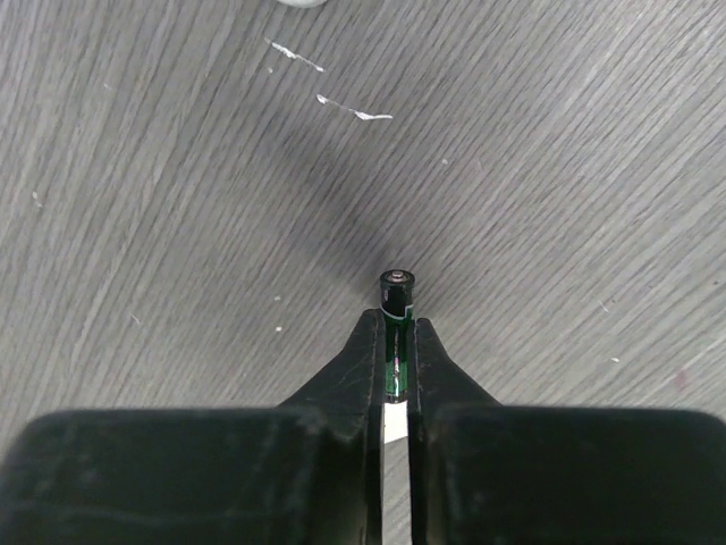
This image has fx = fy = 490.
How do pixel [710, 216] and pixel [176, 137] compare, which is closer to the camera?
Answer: pixel [710, 216]
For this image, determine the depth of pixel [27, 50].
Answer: approximately 15cm
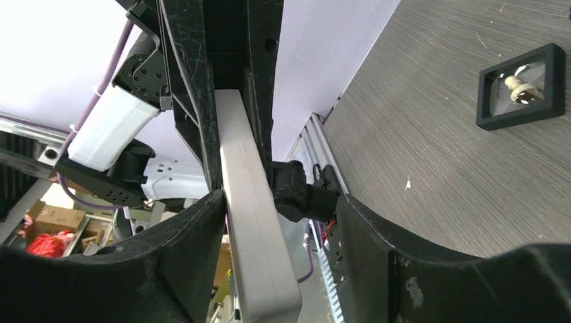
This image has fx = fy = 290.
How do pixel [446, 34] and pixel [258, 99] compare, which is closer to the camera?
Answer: pixel [258, 99]
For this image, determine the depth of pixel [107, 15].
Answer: approximately 59cm
